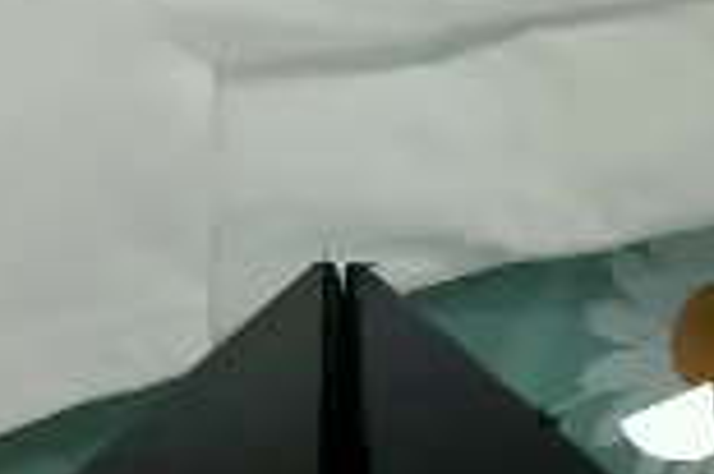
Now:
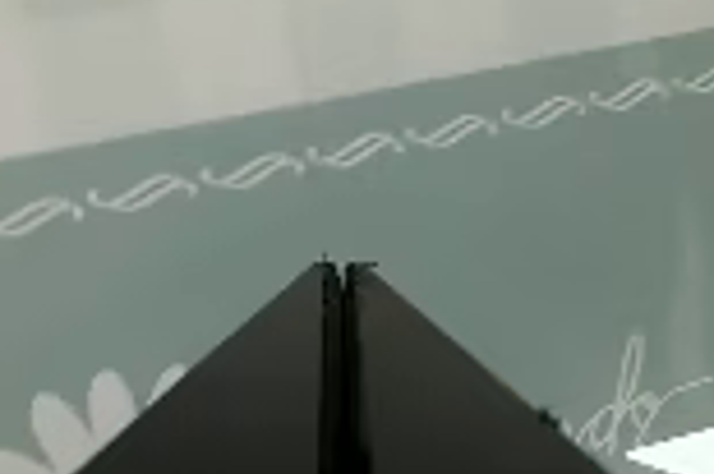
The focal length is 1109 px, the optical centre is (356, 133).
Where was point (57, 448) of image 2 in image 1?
out of view
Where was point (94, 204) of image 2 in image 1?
out of view
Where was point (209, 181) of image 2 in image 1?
out of view
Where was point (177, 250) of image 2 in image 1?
out of view
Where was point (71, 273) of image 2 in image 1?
out of view
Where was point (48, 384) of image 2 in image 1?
out of view
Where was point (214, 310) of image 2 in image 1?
out of view
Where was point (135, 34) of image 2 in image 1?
out of view
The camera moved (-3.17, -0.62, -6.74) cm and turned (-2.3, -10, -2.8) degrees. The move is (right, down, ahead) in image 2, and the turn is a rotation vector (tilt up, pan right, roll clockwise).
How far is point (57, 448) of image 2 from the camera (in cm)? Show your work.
Match in image 1: out of view, so can't triangulate
Depth ≈ 33.3 cm
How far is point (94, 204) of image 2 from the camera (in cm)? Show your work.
Match in image 1: out of view, so can't triangulate
Depth ≈ 33.1 cm
